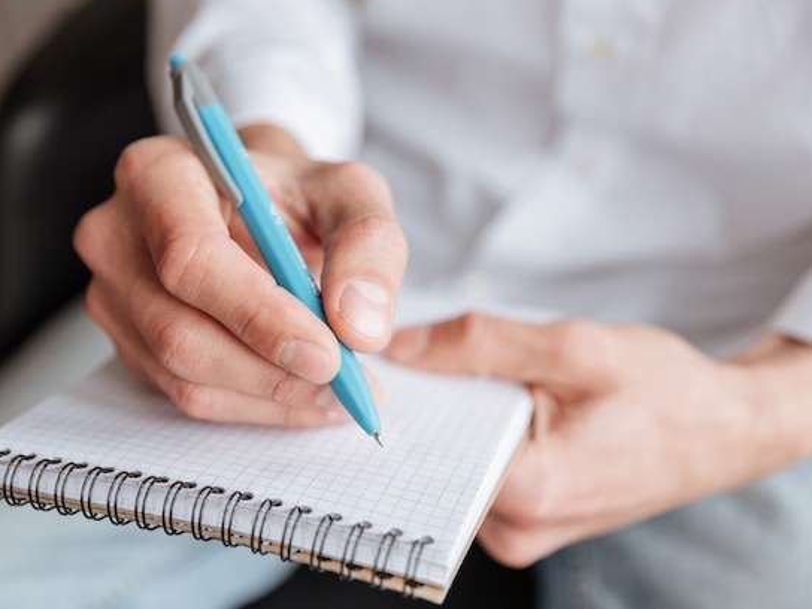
The span of the blue pen seen at 260,220 from edge to edge is 0.9 cm.
The span of the pen clip seen at 196,127 along its longest direction is 5.0 cm.
The object referred to as the blue pen seen at 260,220 is roughly 13.3 cm long.
